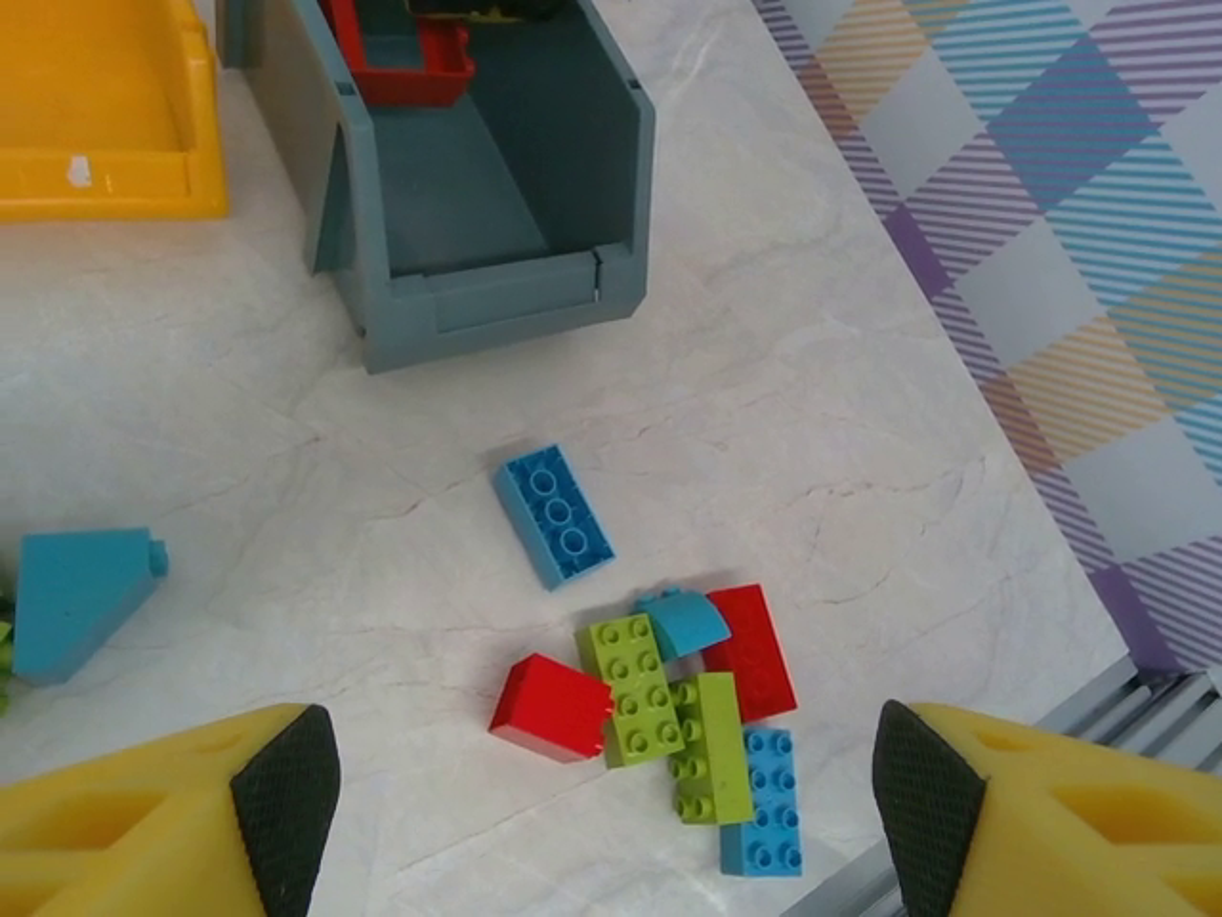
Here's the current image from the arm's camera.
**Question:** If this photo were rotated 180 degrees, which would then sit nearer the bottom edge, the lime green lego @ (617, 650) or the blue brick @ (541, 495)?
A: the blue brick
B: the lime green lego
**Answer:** A: the blue brick

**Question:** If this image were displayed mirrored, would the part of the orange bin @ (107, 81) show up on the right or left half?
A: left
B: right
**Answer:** B: right

